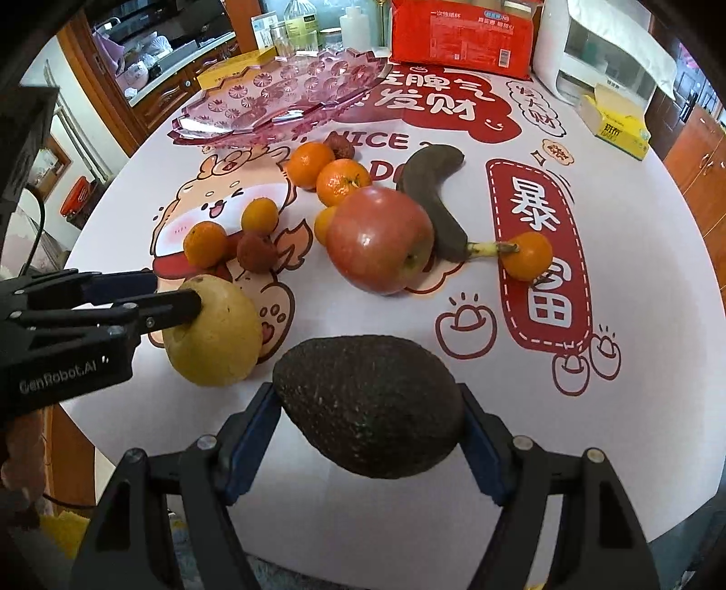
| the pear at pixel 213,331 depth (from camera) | 13.4cm |
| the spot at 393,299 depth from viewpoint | 19.2cm |
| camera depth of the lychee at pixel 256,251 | 18.7cm |
